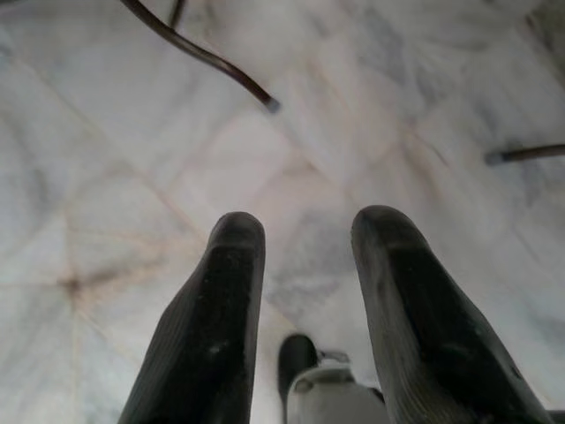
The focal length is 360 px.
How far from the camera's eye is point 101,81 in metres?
0.780

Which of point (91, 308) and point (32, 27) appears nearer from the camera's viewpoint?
point (91, 308)

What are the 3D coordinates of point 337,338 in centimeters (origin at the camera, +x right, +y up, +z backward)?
(9.1, -22.7, -63.9)

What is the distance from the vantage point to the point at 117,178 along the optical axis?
0.671m

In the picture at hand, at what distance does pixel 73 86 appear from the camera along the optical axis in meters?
0.782

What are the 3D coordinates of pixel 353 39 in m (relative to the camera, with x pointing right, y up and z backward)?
(0.153, 0.394, -0.816)

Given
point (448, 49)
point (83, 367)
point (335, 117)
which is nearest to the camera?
point (83, 367)

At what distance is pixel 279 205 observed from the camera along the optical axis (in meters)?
0.678

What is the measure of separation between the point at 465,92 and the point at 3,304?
102.3 cm

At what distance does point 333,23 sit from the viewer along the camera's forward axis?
0.823 meters

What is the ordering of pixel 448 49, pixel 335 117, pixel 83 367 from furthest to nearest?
1. pixel 448 49
2. pixel 335 117
3. pixel 83 367

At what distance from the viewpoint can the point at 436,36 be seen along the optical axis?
0.843 metres

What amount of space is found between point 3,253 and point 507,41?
3.806 ft

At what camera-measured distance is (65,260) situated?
634 millimetres

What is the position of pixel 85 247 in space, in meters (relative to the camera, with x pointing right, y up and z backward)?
(-0.362, -0.065, -0.640)

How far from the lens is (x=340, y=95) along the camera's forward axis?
2.492 feet

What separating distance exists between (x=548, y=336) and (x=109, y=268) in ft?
2.660

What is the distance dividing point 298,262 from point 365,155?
25.4 cm

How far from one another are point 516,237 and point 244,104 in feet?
2.026

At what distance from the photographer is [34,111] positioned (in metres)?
0.745

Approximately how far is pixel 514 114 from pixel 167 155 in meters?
0.779

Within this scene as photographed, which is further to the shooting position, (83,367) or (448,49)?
(448,49)
